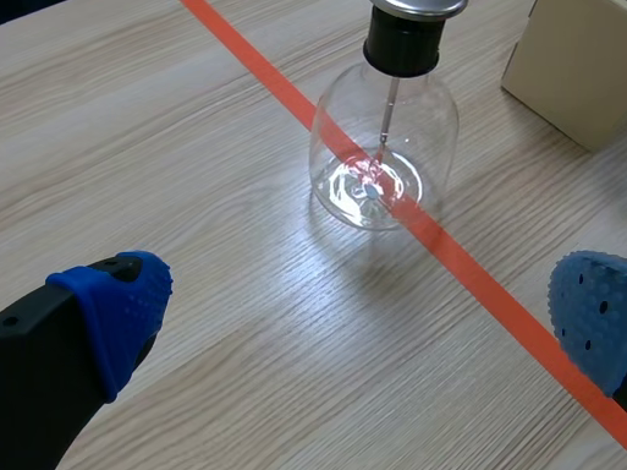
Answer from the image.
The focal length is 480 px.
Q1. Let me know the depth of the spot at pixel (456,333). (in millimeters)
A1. I'd say 293 millimeters.

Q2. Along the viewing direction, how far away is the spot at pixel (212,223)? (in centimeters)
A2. Depth: 33.7 centimeters.

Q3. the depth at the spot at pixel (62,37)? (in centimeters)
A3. About 44.6 centimeters from the camera.

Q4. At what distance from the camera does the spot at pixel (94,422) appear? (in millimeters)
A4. Close to 268 millimeters.

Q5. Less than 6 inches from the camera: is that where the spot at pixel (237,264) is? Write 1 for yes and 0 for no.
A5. 0

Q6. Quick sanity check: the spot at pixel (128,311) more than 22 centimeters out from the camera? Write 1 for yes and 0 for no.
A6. 0

